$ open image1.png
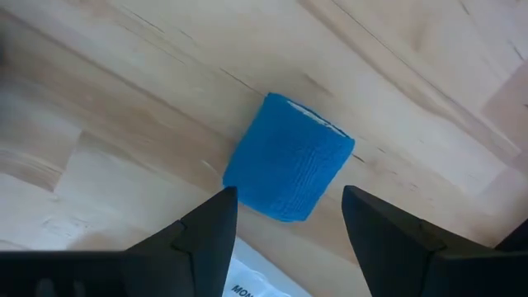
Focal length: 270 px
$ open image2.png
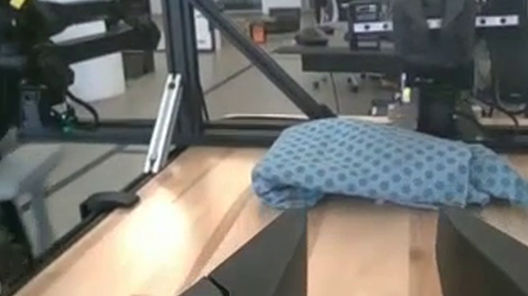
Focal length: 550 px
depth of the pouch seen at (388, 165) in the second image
587 mm from the camera.
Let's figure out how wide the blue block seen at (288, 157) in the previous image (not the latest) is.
About 48 mm, judging by the image.
